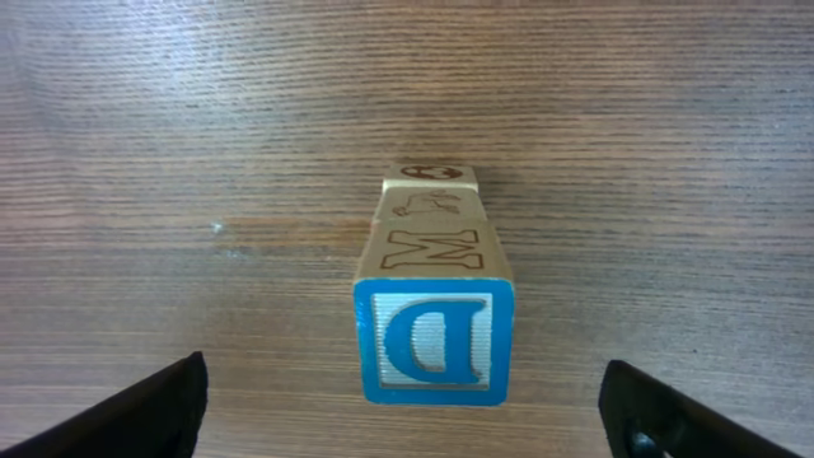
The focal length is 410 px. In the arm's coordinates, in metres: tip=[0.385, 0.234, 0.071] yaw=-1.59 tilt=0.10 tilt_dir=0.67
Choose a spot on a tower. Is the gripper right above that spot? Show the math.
Tower: pixel (433, 333)
Where the gripper would land: (402, 379)
Offset right in the image ≈ 0.007 m
Offset up in the image ≈ 0.018 m
Image right, in the arm's axes = (cos(yaw), sin(yaw)) = (cos(-1.59), sin(-1.59)) = (-0.019, -1.000)
Image up, in the arm's axes = (-sin(yaw), cos(yaw)) = (1.000, -0.019)
Move = offset right * image right + offset up * image up = 0.007 * (-0.019, -1.000) + 0.018 * (1.000, -0.019) = (0.018, -0.007) m
Target = tip + move = (0.385, 0.234) + (0.018, -0.007) = (0.403, 0.227) m
Length of the move = sqrt(0.018^2 + (-0.007)^2) = 0.019 m
Lined up (within 0.02 m)? 0.019 < 0.02, so yes
